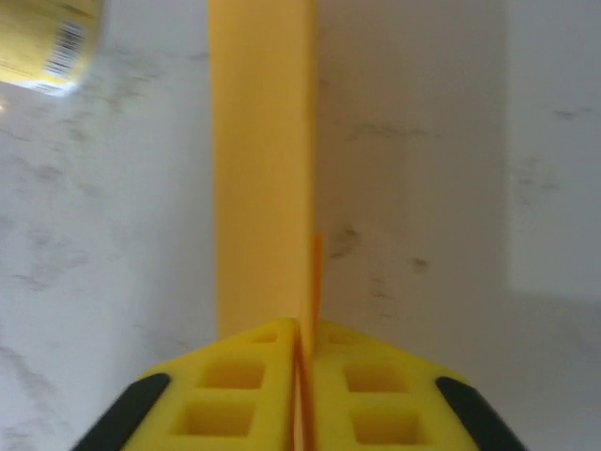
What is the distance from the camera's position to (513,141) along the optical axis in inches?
3.99

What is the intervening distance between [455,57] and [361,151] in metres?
0.039

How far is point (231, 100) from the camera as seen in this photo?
0.487ft

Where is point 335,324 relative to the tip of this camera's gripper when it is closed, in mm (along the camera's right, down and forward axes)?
(8, -6, -10)

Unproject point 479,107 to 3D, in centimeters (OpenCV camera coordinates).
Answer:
(5.2, -3.4, 10.5)

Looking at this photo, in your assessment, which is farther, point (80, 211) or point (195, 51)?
point (80, 211)

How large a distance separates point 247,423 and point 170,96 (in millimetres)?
151

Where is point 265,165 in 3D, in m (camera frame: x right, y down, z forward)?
(-0.013, -0.022, 0.141)

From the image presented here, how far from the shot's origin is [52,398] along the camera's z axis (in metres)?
0.221

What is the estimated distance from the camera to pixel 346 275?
126mm

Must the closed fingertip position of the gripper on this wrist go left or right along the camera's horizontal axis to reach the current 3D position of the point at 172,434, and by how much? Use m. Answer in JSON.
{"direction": "left", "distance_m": 0.019}

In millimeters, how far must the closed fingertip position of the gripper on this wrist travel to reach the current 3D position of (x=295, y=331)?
12

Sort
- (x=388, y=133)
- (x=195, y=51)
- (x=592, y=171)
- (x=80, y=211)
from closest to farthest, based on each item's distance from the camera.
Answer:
(x=592, y=171), (x=388, y=133), (x=195, y=51), (x=80, y=211)

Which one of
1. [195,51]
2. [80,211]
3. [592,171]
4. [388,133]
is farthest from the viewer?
[80,211]

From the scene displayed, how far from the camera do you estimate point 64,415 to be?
21.5 centimetres

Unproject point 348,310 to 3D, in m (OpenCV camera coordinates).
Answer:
(0.017, 0.030, 0.126)

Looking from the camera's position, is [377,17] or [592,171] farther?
[377,17]

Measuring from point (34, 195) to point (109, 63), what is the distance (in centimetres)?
10.1

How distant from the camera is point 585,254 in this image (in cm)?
9.4

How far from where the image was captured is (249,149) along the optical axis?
14.4 centimetres

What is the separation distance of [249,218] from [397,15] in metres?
0.087

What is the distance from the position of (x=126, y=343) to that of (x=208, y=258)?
0.241ft

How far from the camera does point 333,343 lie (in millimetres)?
76

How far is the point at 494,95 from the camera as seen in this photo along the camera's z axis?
0.103 meters

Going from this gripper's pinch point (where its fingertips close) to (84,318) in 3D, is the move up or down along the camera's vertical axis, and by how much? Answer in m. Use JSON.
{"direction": "down", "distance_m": 0.023}

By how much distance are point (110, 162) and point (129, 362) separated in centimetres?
10.3

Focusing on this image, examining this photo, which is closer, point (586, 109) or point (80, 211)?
point (586, 109)
